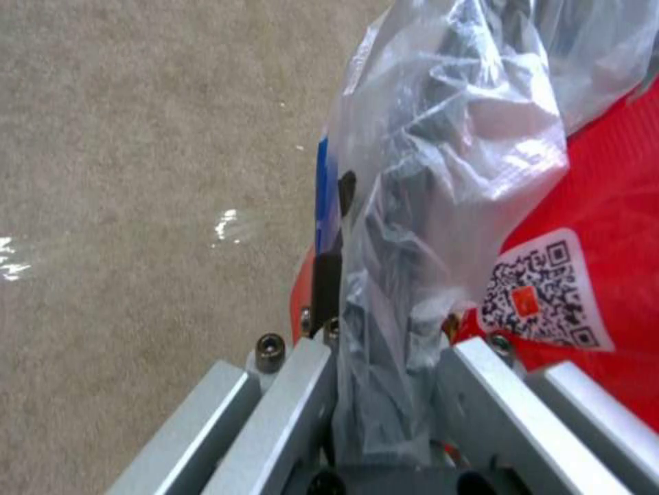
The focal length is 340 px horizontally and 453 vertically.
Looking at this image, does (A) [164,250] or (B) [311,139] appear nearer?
(A) [164,250]

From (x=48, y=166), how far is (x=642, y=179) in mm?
567

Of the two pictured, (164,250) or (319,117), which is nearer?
(164,250)

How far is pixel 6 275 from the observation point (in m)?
0.37

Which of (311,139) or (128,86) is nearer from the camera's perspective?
(128,86)

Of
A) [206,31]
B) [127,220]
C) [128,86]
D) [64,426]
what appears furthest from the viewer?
[206,31]

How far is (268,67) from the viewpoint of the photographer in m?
0.65

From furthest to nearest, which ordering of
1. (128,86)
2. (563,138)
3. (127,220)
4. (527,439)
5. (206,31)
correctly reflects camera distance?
(206,31), (128,86), (127,220), (563,138), (527,439)

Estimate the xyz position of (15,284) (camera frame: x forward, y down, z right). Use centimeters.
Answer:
(37.4, 3.2, -35.4)

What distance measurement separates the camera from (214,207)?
0.50 metres

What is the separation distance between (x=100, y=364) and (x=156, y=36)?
1.372 feet

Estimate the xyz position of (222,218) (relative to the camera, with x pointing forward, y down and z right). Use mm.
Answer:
(501, -32, -160)

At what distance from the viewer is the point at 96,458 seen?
1.148 ft

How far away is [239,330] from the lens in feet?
1.49

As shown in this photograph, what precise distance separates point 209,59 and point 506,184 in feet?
2.03

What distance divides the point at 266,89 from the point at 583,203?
606 millimetres

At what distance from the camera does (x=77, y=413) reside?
1.170ft

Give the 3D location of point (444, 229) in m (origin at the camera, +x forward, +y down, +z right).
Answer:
(0.090, -0.003, 0.031)

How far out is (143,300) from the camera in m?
0.42

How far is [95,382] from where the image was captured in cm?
37.1

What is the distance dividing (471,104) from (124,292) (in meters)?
0.44

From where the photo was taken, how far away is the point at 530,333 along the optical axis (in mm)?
103

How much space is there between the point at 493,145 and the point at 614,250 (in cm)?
3.5
